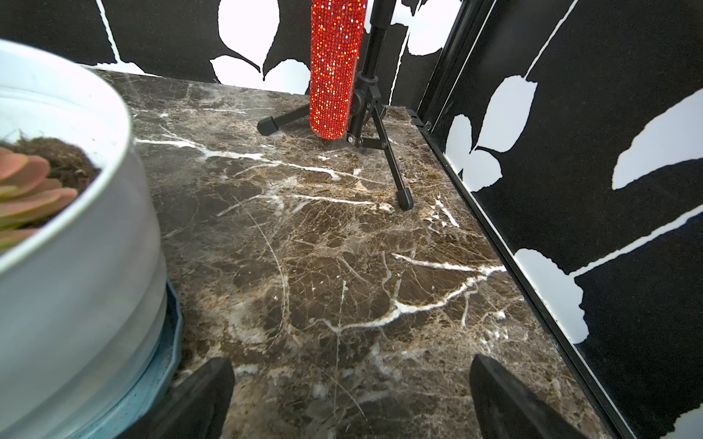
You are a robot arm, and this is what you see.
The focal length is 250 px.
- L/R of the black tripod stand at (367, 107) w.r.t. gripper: right
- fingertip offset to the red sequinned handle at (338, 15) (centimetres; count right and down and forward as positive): (-0.8, -13.2, 14.2)
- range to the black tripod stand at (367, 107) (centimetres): 25.9
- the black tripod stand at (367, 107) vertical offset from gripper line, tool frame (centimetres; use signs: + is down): -7.6
